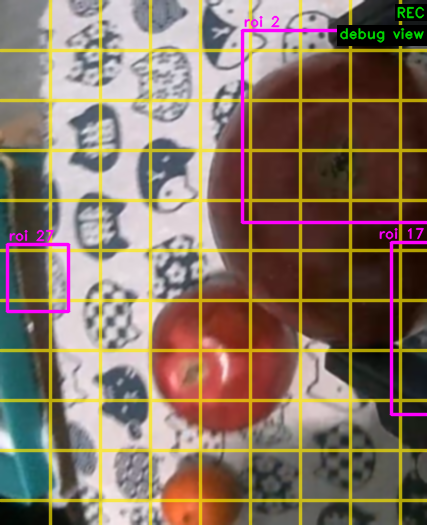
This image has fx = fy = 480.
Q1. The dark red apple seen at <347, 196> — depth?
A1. The photo places the dark red apple seen at <347, 196> at a depth of 3.4 inches.

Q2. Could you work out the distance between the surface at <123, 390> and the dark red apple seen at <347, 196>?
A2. The dark red apple seen at <347, 196> lies at a distance from the surface at <123, 390> of about 9.1 inches.

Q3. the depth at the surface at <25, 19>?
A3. The surface at <25, 19> sits 33.4 inches from the camera.

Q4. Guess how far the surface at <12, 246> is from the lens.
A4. The surface at <12, 246> has a depth from the camera of 16.3 inches.

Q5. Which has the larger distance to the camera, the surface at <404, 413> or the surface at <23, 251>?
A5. Comparing the surface at <404, 413> with the surface at <23, 251>, the object at greater depth is the surface at <23, 251>.

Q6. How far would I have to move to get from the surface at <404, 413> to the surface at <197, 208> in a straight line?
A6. Straight-line distance, the surface at <404, 413> to the surface at <197, 208>: 7.3 inches.

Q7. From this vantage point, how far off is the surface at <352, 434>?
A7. The camera sees the surface at <352, 434> at a depth of 9.0 inches.

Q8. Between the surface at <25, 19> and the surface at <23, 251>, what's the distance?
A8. The 3D distance between the surface at <25, 19> and the surface at <23, 251> comes to 26.8 inches.

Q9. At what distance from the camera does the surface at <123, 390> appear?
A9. Relative to the camera, the surface at <123, 390> sits at a depth of 11.1 inches.

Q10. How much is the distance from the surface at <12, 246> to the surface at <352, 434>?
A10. The direct distance between the surface at <12, 246> and the surface at <352, 434> works out to 13.1 inches.

